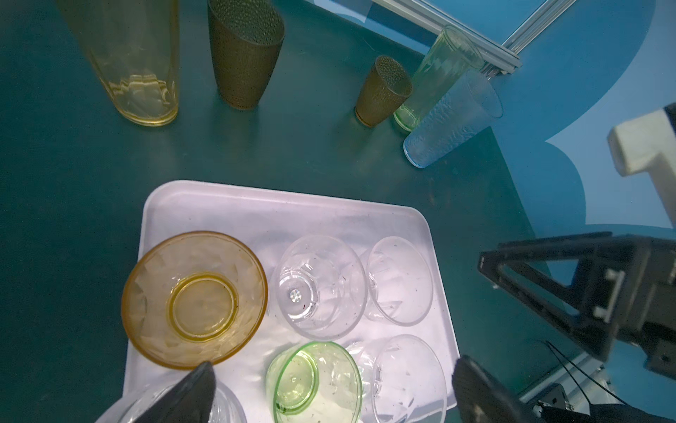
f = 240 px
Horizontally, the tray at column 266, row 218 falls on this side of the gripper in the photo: left
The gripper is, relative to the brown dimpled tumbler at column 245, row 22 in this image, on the right.
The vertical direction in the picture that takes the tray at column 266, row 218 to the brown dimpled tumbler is up.
